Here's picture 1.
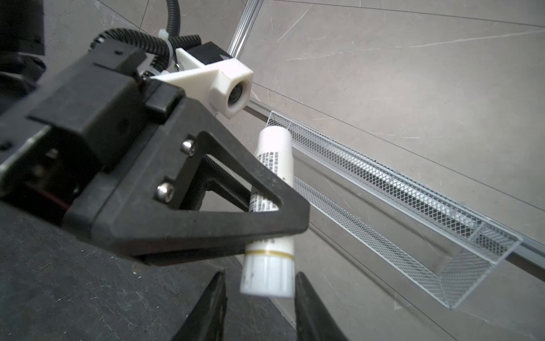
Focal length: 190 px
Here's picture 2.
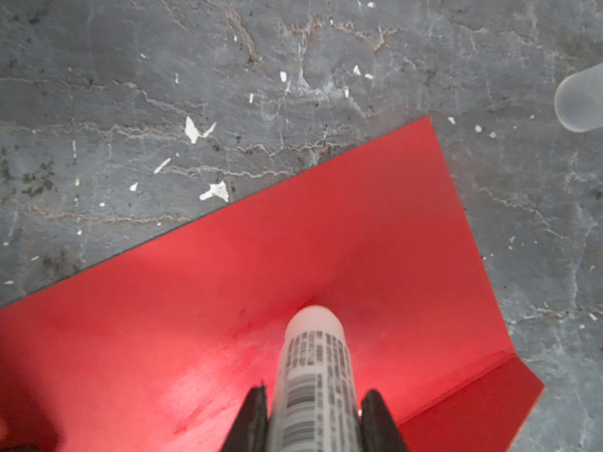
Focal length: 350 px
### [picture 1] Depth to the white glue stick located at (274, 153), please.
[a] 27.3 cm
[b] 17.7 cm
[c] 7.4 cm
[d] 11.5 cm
d

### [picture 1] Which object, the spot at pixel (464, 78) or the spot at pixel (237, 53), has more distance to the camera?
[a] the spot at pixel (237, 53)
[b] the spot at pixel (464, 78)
a

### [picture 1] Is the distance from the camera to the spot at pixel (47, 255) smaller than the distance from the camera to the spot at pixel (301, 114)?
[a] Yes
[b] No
a

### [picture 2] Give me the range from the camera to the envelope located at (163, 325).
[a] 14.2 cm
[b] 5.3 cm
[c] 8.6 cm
a

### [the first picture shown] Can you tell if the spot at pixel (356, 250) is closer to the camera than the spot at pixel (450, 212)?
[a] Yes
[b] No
b

